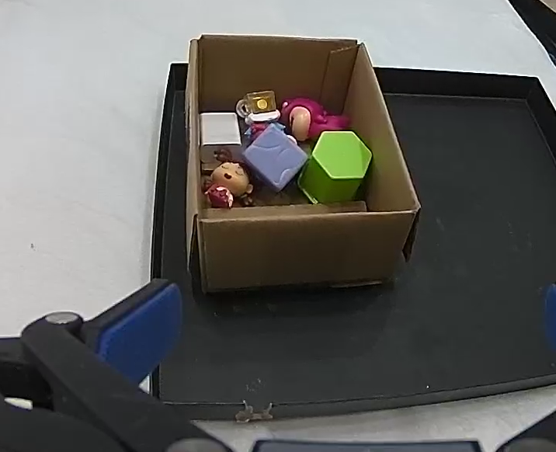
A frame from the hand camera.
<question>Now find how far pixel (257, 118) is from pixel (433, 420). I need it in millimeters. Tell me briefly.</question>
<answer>Straight line: 299 mm.</answer>
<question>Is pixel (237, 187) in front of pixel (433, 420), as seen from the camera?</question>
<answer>no</answer>
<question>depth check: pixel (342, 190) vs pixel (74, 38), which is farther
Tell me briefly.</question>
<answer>Probably pixel (74, 38).</answer>
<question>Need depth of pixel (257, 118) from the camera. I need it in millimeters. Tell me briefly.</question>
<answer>517 mm, roughly.</answer>
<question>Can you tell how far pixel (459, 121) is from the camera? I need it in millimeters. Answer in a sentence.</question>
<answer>That's 598 mm.</answer>
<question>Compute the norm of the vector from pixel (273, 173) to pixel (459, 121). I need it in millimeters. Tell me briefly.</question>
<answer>Best guess: 244 mm.</answer>
